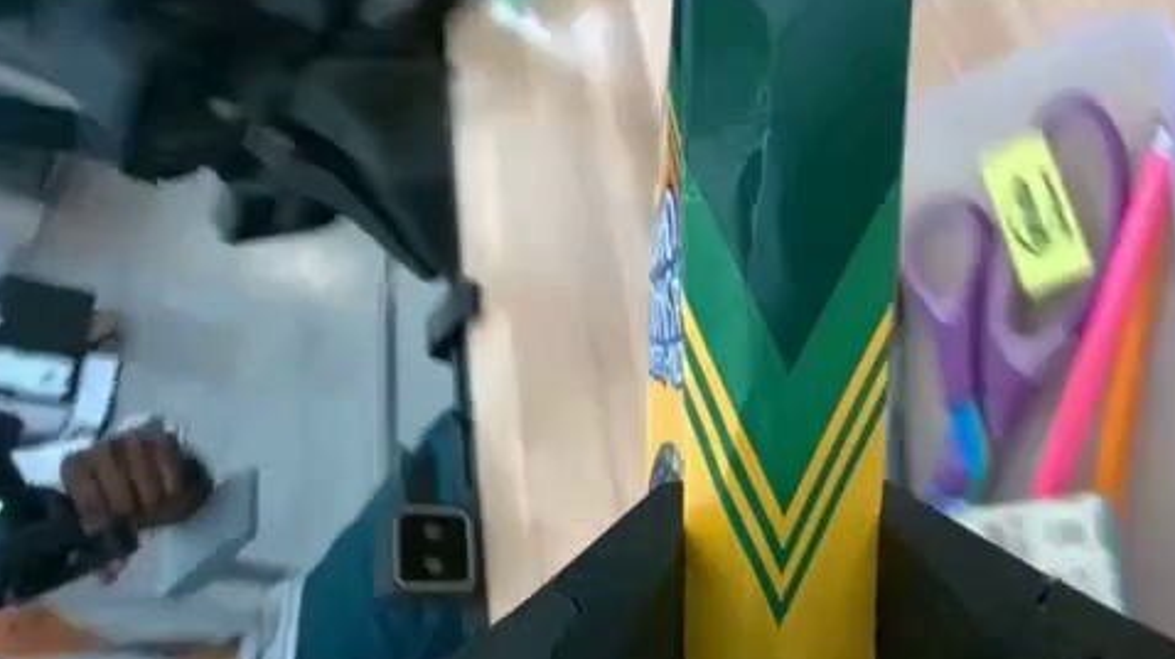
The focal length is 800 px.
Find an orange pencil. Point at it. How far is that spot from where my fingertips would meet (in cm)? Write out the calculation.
Where the fingertips would meet: at (769, 510), depth ~ 10.9 cm
Orange pencil: at (1122, 404), depth ~ 22.4 cm
Ahead = object depth - fingertip depth = 22.4 - 10.9 = 11.5 cm
Right of the fingertips ~ 11.1 cm
Down from the fingertips ~ -1.0 cm
Distance = sqrt(ahead**2 + right**2 + down**2) = sqrt(11.5**2 + 11.1**2 + (-1.0)**2) = 16.0 cm
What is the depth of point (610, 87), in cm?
44.9
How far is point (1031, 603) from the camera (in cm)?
6.9
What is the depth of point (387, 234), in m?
0.314
